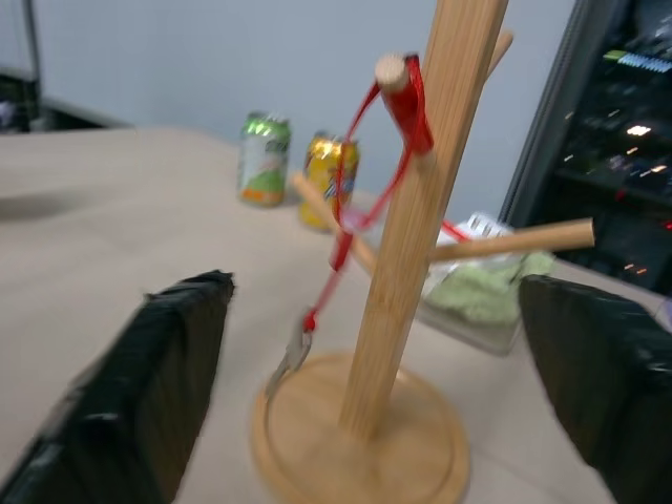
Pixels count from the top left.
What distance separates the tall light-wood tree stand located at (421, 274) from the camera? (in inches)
7 inches
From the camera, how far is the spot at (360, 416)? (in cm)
22 centimeters
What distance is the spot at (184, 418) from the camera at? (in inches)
3 inches
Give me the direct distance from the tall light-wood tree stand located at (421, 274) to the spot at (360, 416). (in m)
0.09 meters
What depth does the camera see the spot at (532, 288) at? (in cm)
9 centimeters
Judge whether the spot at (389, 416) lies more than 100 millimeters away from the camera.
Yep
